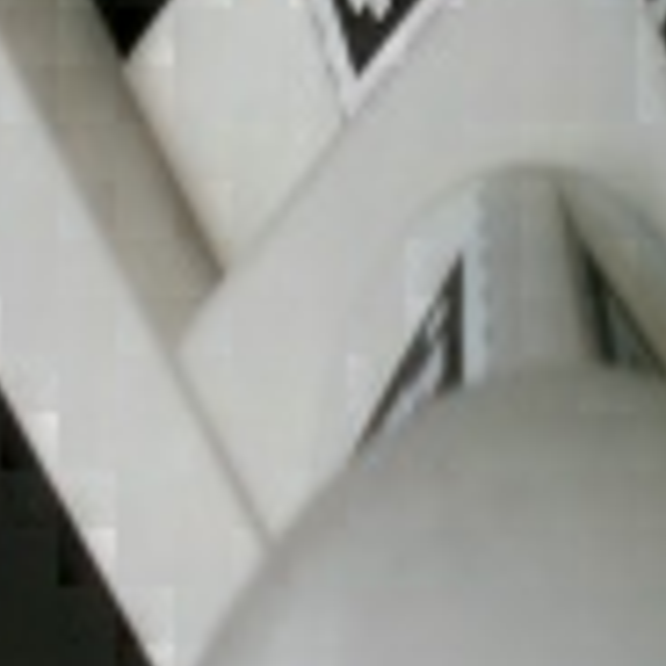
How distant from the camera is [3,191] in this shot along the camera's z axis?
164 mm

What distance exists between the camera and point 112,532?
174mm

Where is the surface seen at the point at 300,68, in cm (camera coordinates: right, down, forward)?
(-0.5, -2.2, 16.7)

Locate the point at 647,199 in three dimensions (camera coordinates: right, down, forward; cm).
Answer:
(3.4, -0.8, 11.9)

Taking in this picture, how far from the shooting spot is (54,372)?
0.554 ft

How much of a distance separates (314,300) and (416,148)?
0.048ft

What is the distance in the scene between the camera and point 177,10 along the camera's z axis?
174mm

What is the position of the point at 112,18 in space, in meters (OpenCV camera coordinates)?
(-0.035, -0.028, 0.187)

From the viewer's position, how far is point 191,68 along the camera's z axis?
17.4 cm

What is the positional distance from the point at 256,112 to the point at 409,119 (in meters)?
0.055

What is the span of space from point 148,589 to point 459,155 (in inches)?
2.97

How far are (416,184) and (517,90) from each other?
0.012 meters

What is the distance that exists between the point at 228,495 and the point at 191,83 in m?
0.035

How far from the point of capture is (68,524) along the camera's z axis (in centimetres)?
20.8

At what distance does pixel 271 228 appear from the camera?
0.125 meters

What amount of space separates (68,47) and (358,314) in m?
0.066

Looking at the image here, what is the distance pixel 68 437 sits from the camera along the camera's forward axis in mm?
171

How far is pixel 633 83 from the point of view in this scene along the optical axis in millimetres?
116
